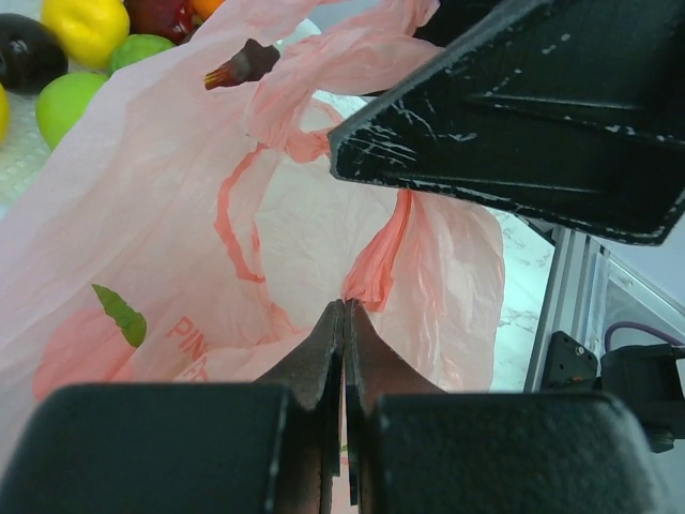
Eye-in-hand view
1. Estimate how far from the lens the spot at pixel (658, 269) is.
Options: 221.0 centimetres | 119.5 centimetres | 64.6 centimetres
64.6 centimetres
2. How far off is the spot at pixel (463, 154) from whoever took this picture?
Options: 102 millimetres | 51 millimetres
102 millimetres
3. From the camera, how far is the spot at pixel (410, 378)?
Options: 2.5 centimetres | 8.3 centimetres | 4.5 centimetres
8.3 centimetres
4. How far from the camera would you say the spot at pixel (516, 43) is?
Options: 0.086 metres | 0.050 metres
0.086 metres
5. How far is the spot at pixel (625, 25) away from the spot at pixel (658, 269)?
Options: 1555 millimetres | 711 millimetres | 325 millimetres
711 millimetres
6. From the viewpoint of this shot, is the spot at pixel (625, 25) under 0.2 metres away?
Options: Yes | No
Yes
